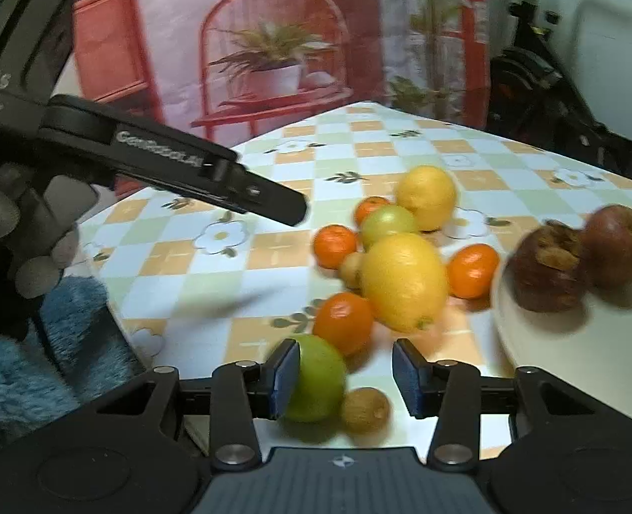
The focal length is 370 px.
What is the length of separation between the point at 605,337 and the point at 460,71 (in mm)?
1090

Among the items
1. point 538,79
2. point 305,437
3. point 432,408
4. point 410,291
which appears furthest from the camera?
point 538,79

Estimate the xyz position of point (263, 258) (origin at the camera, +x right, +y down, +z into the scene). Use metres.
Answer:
(-0.044, 0.001, 0.315)

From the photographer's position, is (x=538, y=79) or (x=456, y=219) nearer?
(x=456, y=219)

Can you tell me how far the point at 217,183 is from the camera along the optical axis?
0.462 feet

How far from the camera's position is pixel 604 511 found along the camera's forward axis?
3.1 cm

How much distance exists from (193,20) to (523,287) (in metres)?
0.934

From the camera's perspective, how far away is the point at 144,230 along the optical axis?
389mm

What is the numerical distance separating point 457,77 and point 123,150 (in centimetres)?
117.9

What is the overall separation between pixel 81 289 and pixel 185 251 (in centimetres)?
11.0

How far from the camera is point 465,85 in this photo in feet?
3.449

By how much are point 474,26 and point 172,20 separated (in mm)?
897

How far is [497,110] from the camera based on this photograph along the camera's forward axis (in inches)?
45.73

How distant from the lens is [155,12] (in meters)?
0.714

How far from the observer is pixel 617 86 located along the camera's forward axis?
33.70 inches

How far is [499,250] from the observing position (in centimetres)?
28.3

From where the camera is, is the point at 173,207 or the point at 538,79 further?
the point at 538,79

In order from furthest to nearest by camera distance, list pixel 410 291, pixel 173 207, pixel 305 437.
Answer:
pixel 173 207 → pixel 410 291 → pixel 305 437

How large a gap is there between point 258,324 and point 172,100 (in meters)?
0.828

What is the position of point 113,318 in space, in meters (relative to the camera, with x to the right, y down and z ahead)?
(-0.179, 0.054, 0.292)

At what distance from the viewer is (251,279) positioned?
29.5 cm

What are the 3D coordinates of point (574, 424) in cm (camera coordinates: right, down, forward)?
(4.9, 3.3, 5.4)

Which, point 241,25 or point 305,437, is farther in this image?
point 241,25
